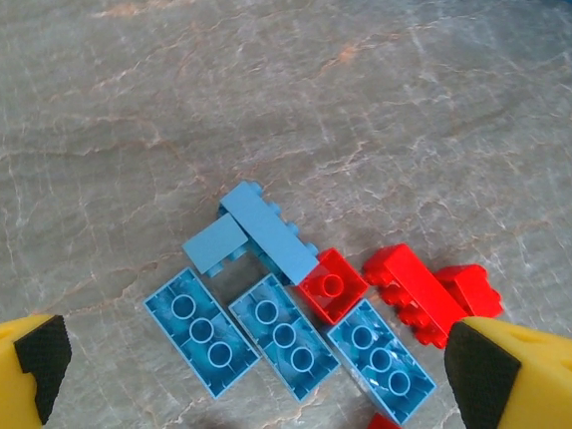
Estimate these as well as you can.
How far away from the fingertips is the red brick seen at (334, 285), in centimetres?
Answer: 14.5 cm
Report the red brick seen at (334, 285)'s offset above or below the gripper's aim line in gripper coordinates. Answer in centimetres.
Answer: down: 7.8 cm
